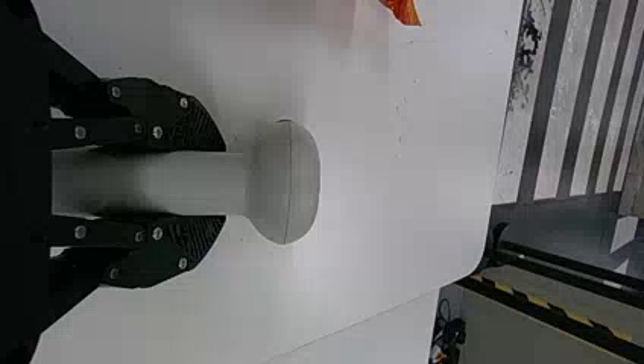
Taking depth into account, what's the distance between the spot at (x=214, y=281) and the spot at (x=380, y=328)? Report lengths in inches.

About 10.4 in.

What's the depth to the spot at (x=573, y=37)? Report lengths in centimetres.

About 256.8 cm.

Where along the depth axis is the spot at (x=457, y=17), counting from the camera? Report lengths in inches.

About 13.5 in.

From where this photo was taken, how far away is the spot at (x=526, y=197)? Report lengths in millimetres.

About 2540 mm.

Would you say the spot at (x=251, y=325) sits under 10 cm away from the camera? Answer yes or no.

No.

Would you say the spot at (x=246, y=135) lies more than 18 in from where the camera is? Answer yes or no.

No.

